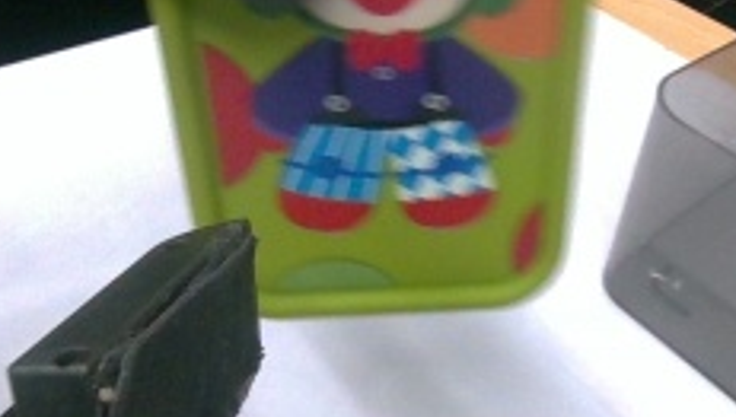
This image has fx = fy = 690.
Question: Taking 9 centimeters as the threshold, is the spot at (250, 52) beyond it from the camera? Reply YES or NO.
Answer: YES

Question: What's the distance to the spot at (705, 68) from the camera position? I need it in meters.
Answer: 0.242

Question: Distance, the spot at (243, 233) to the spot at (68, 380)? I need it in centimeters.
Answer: 3.0

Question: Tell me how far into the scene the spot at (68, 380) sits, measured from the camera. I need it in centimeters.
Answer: 6.3

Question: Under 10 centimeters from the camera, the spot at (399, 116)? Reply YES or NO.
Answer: NO

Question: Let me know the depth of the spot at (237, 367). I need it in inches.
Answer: 3.3

